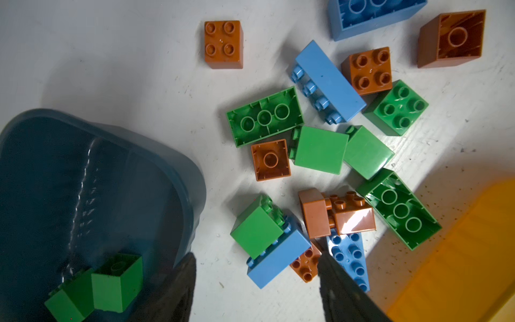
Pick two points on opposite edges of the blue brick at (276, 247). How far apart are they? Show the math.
Physical span ≈ 6.6 cm
Edges: (247, 274), (301, 227)
Span in pixels = sqrt((301 - 247)^2 + (274 - 227)^2) = 72 px
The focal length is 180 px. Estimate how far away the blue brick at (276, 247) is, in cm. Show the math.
Depth = focal length * physical span / span in pixels = 180 * 6.6 / 72 = 16.5 cm
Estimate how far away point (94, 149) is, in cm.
19.7
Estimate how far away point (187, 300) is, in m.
0.083
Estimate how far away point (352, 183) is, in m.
0.181
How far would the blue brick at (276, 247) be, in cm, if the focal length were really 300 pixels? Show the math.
Depth = focal length * physical span / span in pixels = 300 * 6.6 / 72 = 27.5 cm
